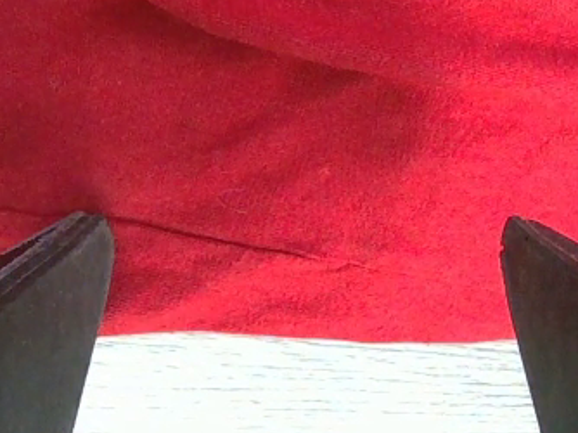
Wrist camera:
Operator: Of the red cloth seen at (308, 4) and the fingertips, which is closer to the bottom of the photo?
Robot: the fingertips
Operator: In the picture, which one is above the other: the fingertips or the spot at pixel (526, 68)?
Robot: the spot at pixel (526, 68)
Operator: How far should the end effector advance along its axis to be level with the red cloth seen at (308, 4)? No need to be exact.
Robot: roughly 4 cm
